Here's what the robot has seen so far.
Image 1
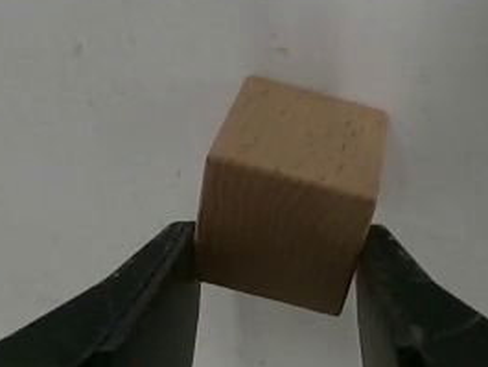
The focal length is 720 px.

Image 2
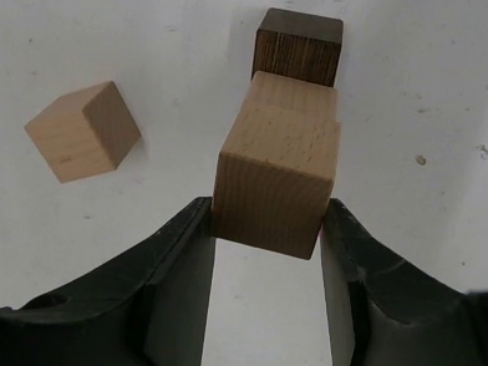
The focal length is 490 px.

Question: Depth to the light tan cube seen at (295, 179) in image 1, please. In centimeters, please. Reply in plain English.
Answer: That's 11.8 centimeters.

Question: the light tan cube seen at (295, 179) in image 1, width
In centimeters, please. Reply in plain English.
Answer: Looks like 2.9 centimeters.

